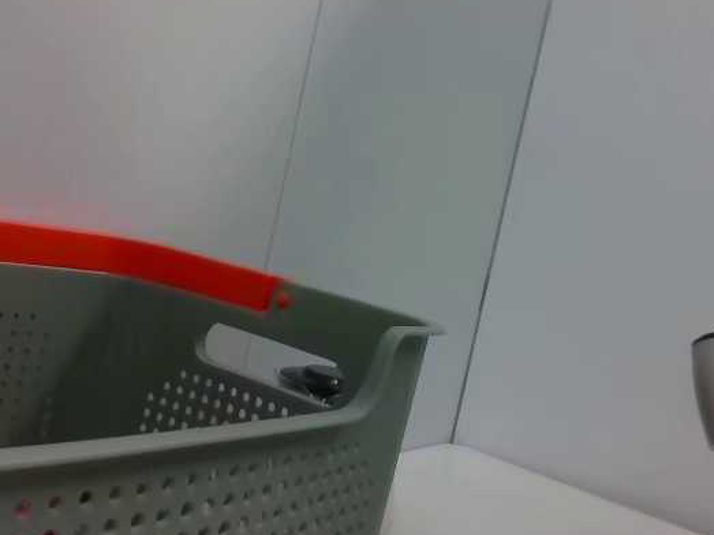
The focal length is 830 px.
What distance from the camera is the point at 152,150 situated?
0.56 metres

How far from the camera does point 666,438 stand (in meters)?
0.88

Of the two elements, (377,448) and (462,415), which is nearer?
(377,448)

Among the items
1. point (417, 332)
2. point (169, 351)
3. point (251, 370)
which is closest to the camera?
point (417, 332)

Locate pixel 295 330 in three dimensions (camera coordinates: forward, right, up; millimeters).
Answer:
(486, -36, -37)

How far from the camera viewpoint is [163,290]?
1.760 feet

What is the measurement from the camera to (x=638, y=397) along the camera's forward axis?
0.90 m

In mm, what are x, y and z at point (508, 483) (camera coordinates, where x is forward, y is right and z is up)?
(882, 159, -228)

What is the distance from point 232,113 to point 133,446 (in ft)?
1.31

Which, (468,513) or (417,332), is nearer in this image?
(417,332)

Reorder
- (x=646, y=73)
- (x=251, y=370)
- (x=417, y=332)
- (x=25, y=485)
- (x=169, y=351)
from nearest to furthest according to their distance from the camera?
(x=25, y=485), (x=417, y=332), (x=169, y=351), (x=251, y=370), (x=646, y=73)

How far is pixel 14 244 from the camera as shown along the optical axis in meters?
0.48

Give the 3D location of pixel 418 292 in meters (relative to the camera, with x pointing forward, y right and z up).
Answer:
(0.874, 0.065, -0.027)

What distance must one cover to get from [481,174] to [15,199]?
551 millimetres

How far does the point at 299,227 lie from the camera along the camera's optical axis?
0.70m

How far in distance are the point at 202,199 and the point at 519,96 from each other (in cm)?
48.1

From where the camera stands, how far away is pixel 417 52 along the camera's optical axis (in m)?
0.78

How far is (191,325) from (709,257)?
0.58 meters

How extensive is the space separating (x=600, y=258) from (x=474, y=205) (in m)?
0.15

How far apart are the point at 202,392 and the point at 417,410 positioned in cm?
44.7

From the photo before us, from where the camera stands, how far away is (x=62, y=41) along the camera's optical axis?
0.50 m

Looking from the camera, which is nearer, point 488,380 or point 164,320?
point 164,320

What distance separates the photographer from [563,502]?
33.71 inches
